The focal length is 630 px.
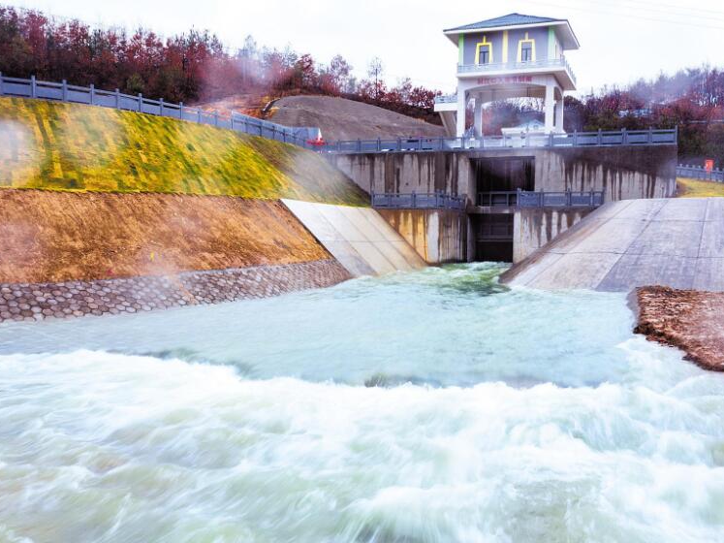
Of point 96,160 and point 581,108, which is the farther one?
point 581,108

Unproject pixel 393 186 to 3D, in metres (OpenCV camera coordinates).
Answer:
(1.98, -5.26, 38.94)

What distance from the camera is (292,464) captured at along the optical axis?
25.2 ft

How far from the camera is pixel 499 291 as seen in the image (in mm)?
22934

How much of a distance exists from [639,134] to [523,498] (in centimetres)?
3263

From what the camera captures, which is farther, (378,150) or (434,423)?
(378,150)

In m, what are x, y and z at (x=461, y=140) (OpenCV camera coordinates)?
(6.06, -7.97, 38.11)

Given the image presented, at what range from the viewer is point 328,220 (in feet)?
98.7

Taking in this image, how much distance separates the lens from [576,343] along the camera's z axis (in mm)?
13800

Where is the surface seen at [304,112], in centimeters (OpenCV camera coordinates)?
(-595, -1649, 6530)

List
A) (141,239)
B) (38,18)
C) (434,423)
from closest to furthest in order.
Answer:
(434,423), (141,239), (38,18)

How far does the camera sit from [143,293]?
60.7 feet

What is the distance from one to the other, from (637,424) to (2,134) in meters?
23.3

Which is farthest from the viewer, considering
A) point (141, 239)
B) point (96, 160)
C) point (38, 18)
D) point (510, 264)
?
point (38, 18)

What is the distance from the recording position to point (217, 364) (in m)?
12.5

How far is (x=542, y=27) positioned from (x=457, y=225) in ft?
60.1

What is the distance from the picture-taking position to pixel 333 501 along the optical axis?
675cm

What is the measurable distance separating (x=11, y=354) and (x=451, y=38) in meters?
41.7

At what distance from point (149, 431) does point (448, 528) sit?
4.52 meters

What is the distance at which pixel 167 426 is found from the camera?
8900 millimetres

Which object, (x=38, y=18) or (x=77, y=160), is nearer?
(x=77, y=160)

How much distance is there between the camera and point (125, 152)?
25.9 metres

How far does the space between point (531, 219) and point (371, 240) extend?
8004 mm
